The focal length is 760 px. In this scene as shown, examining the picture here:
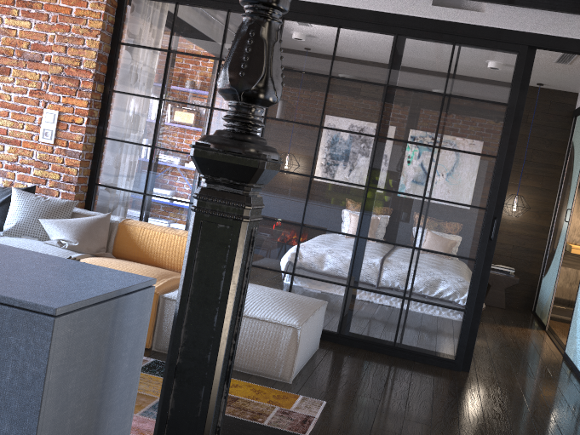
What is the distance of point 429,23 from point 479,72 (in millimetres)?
503

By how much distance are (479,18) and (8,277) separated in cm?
427

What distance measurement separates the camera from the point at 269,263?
5.74m

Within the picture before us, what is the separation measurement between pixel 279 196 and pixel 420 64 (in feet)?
4.62

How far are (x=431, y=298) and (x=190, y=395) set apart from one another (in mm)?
3777

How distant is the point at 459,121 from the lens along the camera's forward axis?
5422 millimetres

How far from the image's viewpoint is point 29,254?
230 centimetres

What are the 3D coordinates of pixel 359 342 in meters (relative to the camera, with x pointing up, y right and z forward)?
(-0.93, 0.52, 5.61)

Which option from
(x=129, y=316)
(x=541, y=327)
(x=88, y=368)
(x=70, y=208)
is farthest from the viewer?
(x=541, y=327)

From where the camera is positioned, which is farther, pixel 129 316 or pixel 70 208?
pixel 70 208

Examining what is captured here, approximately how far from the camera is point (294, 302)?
16.0 feet

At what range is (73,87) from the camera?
5797 millimetres

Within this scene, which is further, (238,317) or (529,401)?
(529,401)

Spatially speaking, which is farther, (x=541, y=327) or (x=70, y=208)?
(x=541, y=327)

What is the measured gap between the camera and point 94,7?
5.74 metres

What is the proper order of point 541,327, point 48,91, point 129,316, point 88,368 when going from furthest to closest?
point 541,327 → point 48,91 → point 129,316 → point 88,368

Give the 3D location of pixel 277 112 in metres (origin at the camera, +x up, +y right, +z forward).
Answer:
(0.79, -0.10, 5.69)

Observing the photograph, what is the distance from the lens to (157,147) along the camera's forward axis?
587 cm

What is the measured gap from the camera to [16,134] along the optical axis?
590cm

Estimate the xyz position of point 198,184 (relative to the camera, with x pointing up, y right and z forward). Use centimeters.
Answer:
(26, -70, 582)

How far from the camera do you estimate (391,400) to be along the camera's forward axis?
443 centimetres

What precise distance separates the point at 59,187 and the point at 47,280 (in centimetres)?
405

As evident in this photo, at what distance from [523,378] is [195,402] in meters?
4.24
